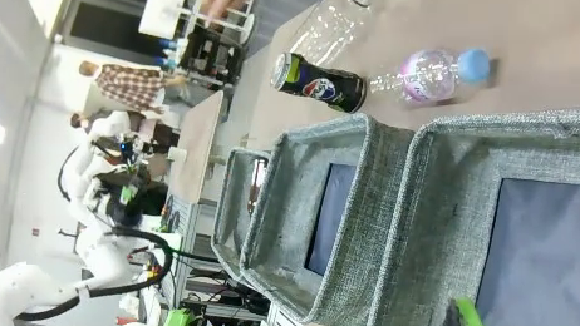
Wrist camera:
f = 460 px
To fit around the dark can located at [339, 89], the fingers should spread 45 millimetres.
